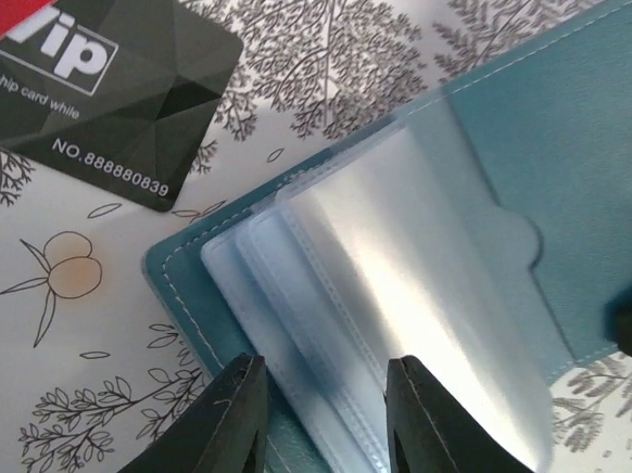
Prompt: Quick question: up or down in the image to get the gripper closer to the black VIP card at (89, 93)?
Response: Up.

Prompt: Is the black VIP card at (89, 93) positioned right of where the gripper is?
Response: No.

